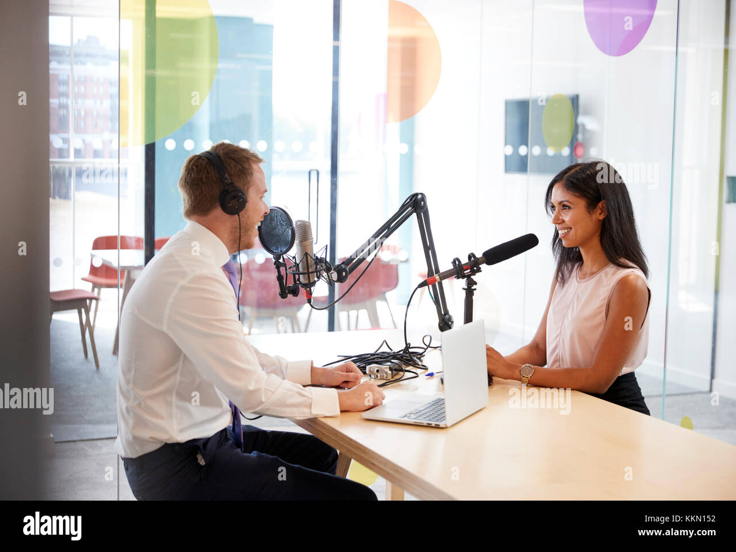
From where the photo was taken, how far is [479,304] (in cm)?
421

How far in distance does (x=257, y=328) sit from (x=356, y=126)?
1.23 meters

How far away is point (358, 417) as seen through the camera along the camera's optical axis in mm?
1664

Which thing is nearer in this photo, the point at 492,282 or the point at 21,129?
the point at 21,129

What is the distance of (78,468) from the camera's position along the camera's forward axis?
3.19 m

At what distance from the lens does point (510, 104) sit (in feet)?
13.1

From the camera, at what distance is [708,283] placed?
13.9 feet

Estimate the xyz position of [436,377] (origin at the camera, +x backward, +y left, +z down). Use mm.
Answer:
(-2029, -202, 300)

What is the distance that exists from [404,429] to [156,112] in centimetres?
250

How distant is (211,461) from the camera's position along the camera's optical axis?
5.39 feet

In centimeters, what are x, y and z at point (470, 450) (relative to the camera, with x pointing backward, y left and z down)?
(-144, -21, 37)

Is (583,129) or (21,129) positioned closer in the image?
(21,129)

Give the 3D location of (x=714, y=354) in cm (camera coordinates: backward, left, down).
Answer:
(-428, -215, 49)

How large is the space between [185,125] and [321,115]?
0.73m

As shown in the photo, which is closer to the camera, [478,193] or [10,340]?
[10,340]

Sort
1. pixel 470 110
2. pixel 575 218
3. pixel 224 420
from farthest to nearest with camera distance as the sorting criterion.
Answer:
1. pixel 470 110
2. pixel 575 218
3. pixel 224 420

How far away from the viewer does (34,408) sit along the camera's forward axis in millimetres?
2798

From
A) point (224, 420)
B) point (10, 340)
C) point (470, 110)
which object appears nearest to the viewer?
point (224, 420)

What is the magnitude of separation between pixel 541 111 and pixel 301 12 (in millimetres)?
1503

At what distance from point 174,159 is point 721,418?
11.1 feet

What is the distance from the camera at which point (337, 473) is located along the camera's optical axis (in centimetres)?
218

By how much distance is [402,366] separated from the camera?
2086 millimetres
